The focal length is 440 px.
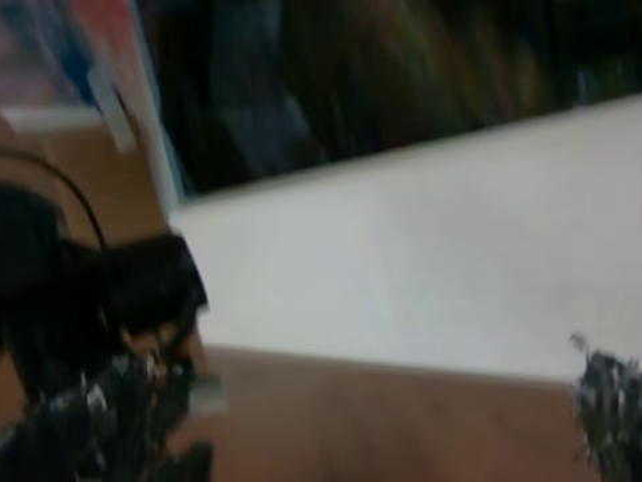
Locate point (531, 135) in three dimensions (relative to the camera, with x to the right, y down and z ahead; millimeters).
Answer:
(286, -143, 566)

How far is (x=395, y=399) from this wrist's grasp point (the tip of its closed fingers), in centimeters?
63.5

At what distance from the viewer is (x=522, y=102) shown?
22.97 inches

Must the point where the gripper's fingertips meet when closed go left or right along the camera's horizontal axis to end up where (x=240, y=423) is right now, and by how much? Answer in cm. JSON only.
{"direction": "left", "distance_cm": 13.9}

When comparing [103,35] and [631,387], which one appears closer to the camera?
[631,387]

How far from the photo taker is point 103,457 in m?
0.086

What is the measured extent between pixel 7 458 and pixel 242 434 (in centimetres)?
68.9

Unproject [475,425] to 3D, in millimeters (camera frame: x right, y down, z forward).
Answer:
(207, 247, 566)

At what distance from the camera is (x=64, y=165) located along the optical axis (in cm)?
97.3

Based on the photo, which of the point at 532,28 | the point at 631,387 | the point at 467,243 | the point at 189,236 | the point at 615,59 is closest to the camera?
the point at 631,387

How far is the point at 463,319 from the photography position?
68.7 cm

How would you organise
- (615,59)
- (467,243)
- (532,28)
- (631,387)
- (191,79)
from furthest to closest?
(191,79)
(467,243)
(532,28)
(615,59)
(631,387)

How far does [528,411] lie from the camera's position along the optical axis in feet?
1.855

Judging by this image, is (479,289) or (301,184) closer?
(479,289)

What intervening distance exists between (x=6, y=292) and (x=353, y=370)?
2.101ft

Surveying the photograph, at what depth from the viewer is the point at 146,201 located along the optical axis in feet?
3.610

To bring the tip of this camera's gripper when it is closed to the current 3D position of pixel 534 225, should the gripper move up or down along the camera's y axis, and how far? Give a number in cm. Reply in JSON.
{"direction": "up", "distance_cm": 5.6}

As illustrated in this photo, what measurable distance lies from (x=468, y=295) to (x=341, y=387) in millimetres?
277

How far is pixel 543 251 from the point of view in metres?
0.587

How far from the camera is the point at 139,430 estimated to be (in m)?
0.096

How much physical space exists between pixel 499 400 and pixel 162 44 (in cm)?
106.0

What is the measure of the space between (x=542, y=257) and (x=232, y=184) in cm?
69.1

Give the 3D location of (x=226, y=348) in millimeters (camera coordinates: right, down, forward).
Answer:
(-234, 270, 1110)

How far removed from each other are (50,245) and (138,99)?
0.951 metres

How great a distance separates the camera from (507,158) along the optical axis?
23.31 inches

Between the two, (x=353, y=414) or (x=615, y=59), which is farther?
(x=353, y=414)

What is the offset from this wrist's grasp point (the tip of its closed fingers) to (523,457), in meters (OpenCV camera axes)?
(0.229, 0.217, 0.392)
